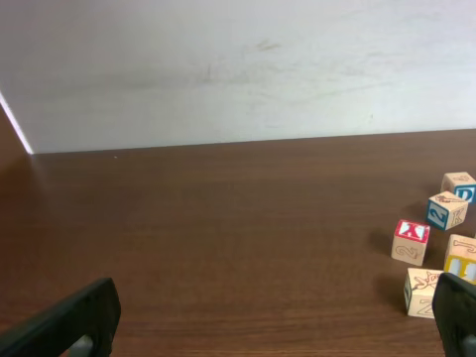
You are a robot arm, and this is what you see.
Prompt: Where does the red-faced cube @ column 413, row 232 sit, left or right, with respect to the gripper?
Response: right

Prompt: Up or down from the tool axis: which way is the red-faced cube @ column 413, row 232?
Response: down

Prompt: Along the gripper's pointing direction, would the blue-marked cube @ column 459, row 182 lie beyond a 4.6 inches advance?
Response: yes

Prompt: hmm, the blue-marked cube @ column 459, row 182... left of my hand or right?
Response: right

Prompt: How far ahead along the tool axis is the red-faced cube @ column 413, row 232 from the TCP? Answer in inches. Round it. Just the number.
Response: 8

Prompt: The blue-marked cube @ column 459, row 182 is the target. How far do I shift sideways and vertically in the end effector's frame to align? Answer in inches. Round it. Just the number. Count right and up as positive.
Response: (9, -4)

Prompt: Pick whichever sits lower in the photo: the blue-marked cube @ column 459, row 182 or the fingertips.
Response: the fingertips

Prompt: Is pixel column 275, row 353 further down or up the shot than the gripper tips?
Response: down

